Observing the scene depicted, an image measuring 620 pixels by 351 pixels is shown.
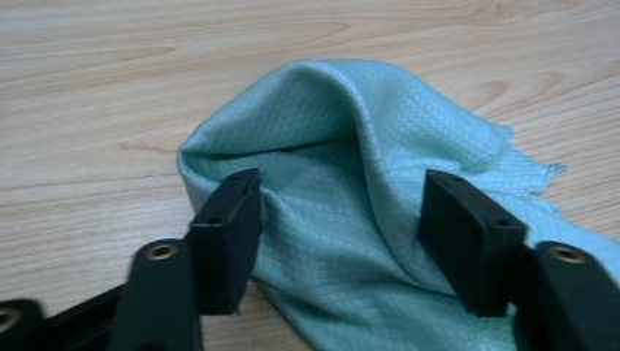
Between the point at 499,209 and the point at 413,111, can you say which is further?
the point at 413,111

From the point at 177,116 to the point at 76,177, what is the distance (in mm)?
47

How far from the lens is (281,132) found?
0.315ft

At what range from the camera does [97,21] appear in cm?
17.3

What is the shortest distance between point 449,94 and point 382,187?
0.334 ft

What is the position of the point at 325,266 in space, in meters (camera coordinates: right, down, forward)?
(0.004, 0.025, 0.088)

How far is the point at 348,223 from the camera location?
9.3 cm

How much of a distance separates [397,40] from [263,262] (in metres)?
0.151

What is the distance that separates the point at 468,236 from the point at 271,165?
0.060 metres

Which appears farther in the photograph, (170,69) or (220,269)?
(170,69)

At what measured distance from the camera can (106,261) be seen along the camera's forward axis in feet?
0.364

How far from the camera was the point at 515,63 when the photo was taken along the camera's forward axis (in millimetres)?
179

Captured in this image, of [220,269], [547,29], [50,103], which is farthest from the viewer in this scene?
[547,29]

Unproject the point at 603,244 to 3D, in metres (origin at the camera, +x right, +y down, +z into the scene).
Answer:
(0.094, 0.022, 0.101)

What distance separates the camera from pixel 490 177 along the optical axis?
121 mm

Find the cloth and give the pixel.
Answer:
(366,132)

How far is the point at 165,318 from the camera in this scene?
0.049 metres

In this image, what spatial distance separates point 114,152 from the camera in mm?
133
